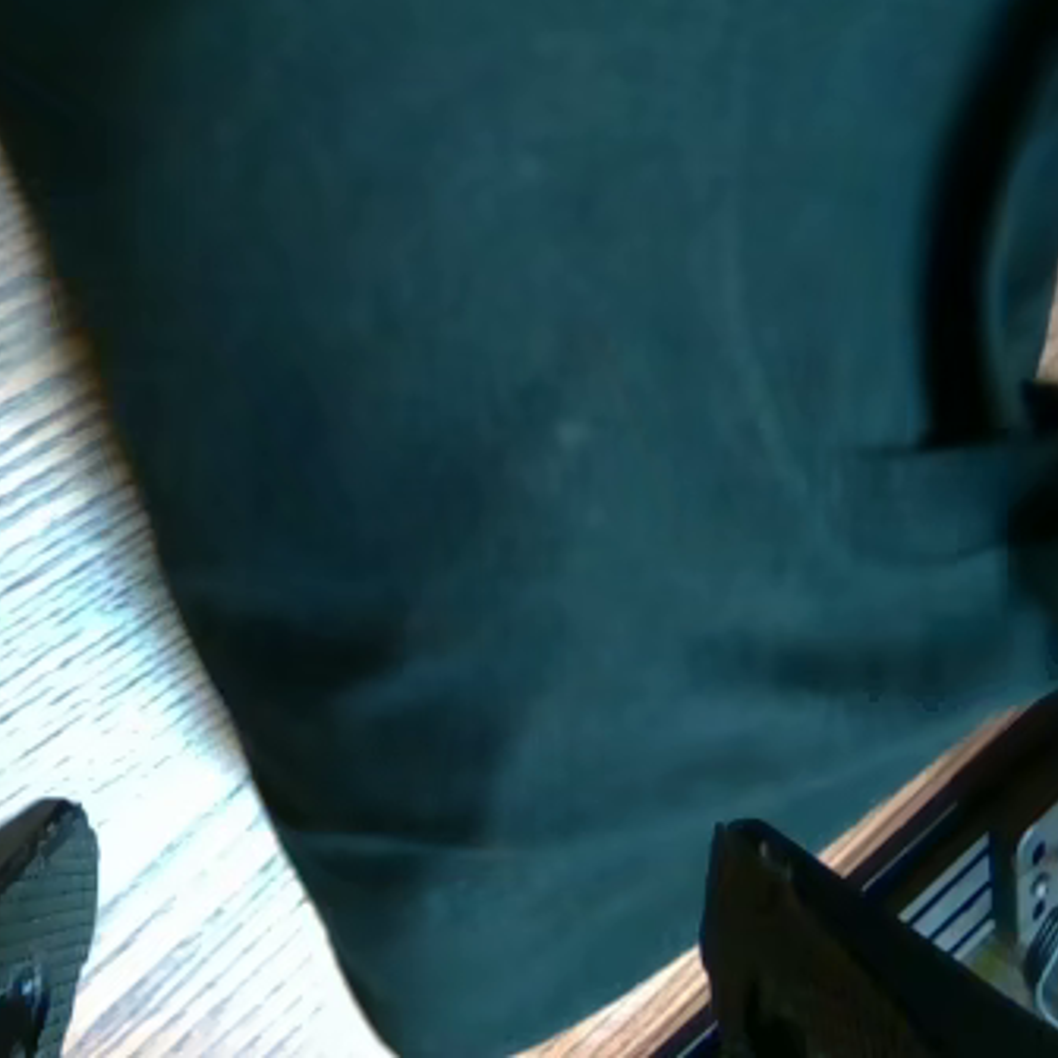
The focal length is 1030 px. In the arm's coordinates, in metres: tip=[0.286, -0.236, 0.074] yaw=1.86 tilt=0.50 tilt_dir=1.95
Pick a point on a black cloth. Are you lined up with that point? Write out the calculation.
Black cloth: pixel (552, 212)
Where the gripper would land: (149, 516)
Gap right in the picture ≈ 0.070 m
Gap up in the picture ≈ 0.044 m
Picture right, in the arm's axes = (cos(yaw), sin(yaw)) = (cos(1.86), sin(1.86)) = (-0.285, 0.958)
Picture up, in the arm's axes = (-sin(yaw), cos(yaw)) = (-0.958, -0.285)
Move = gap right × picture right + gap up × picture up = 0.070 × (-0.285, 0.958) + 0.044 × (-0.958, -0.285) = (-0.062, 0.055) m
New position = tip + move = (0.286, -0.236) + (-0.062, 0.055) = (0.224, -0.181) m
Distance to move = √((-0.062)² + 0.055²) = 0.083 m
Lined up (within 0.02 m)? 0.083 ≥ 0.02, so no
